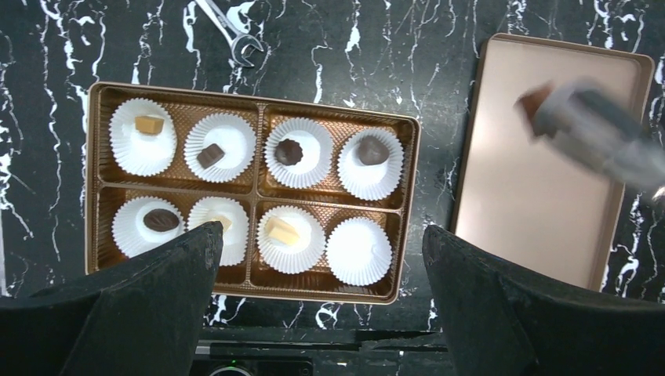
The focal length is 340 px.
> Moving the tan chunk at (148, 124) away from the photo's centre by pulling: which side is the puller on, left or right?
left
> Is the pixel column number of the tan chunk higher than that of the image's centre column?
no
